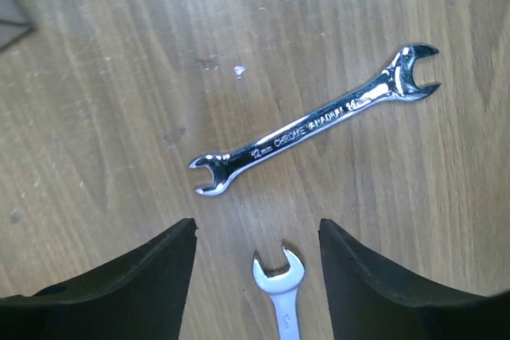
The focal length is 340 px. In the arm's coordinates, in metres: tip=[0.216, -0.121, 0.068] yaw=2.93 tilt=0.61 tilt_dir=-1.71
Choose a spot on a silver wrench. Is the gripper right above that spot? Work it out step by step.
Silver wrench: at (393, 84)
Where the gripper would land: (264, 191)
Offset right in the image ≈ 0.071 m
Offset up in the image ≈ 0.060 m
Image right, in the arm's axes = (cos(yaw), sin(yaw)) = (cos(2.93), sin(2.93)) = (-0.978, 0.210)
Image up, in the arm's axes = (-sin(yaw), cos(yaw)) = (-0.210, -0.978)
Move = offset right * image right + offset up * image up = 0.071 * (-0.978, 0.210) + 0.060 * (-0.210, -0.978) = (-0.082, -0.044) m
Goal = tip + move = (0.216, -0.121) + (-0.082, -0.044) = (0.134, -0.165) m
Distance to move = sqrt((-0.082)^2 + (-0.044)^2) = 0.093 m
Lined up (within 0.02 m)? 0.093 >= 0.02, so no
